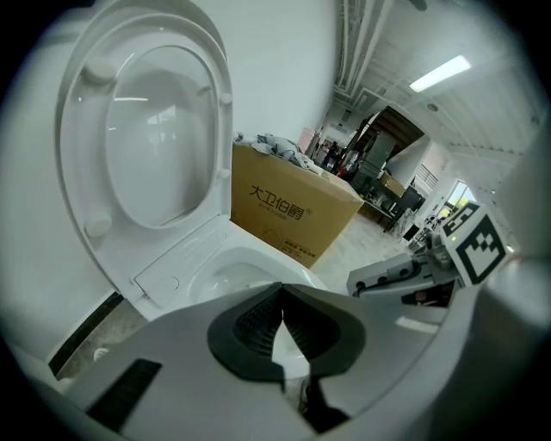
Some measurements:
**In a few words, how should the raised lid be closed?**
Lower it slowly, without slamming

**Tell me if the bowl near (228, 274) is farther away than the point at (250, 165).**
no

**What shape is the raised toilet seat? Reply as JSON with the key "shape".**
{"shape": "oval"}

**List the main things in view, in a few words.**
Toilet, cardboard box, grey cloth, patterned marker cube, ceiling light

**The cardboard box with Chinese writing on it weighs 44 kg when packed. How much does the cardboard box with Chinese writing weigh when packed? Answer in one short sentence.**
It weighs 44 kg when packed.

